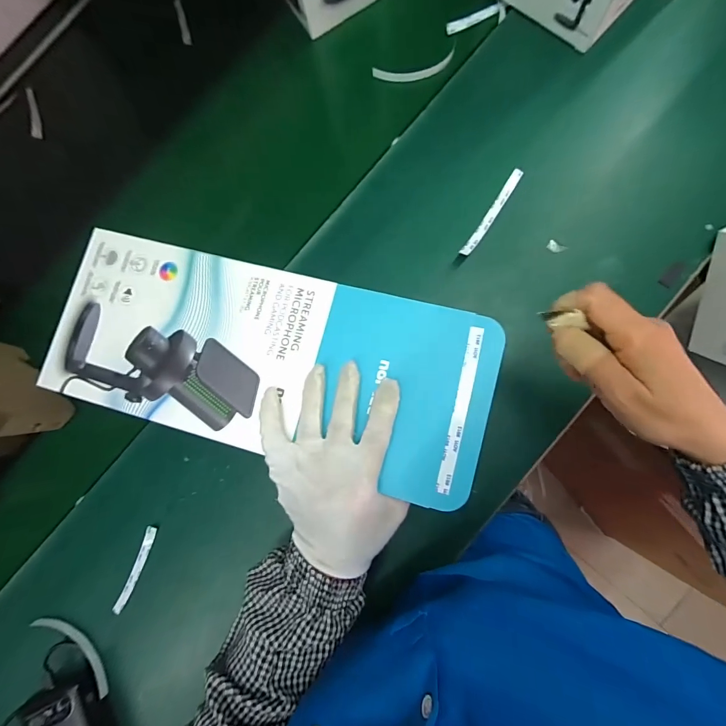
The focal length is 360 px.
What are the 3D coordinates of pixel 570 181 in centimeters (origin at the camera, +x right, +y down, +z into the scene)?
(22.7, -19.9, 39.7)

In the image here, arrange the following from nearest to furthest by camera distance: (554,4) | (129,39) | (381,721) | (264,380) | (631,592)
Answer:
(381,721) → (264,380) → (554,4) → (129,39) → (631,592)

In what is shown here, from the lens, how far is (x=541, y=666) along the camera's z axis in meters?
0.201

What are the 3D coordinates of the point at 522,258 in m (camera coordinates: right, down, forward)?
(0.176, -0.115, 0.399)

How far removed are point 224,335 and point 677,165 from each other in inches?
19.35

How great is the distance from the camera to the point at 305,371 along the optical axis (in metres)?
0.289

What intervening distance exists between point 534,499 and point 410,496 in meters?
0.964

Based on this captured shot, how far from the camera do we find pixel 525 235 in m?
0.398

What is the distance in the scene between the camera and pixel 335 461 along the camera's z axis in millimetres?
253

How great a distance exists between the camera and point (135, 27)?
24.45 inches

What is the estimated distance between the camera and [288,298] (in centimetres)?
29.7

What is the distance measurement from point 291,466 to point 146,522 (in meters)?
0.255

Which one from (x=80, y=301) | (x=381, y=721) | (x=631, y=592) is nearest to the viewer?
(x=381, y=721)

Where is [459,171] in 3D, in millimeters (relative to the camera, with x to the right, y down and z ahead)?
(109, -216, 410)

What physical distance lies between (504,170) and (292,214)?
649 mm

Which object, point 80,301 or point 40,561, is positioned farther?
point 40,561

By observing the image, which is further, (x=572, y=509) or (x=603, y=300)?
(x=572, y=509)

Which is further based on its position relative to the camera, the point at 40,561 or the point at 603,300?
the point at 40,561

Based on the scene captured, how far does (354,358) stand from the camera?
284 millimetres

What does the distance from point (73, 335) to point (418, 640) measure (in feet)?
1.189

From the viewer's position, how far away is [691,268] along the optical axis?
371 mm

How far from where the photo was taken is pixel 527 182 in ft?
1.316

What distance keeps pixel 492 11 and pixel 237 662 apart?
2.438ft
